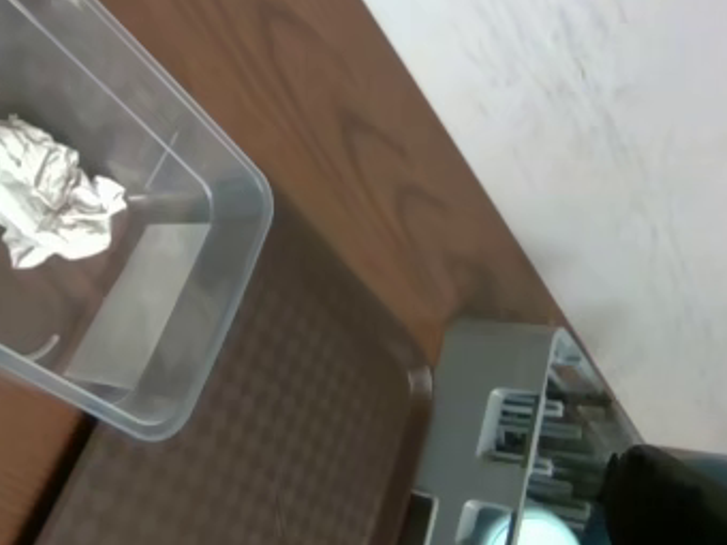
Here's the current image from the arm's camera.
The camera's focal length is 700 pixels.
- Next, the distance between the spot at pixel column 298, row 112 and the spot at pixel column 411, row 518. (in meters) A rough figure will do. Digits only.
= 0.34
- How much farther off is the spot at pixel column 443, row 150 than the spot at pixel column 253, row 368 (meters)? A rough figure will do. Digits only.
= 0.22
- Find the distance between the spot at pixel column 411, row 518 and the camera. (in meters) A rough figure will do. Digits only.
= 0.58
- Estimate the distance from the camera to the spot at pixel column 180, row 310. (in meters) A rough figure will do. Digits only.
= 0.32
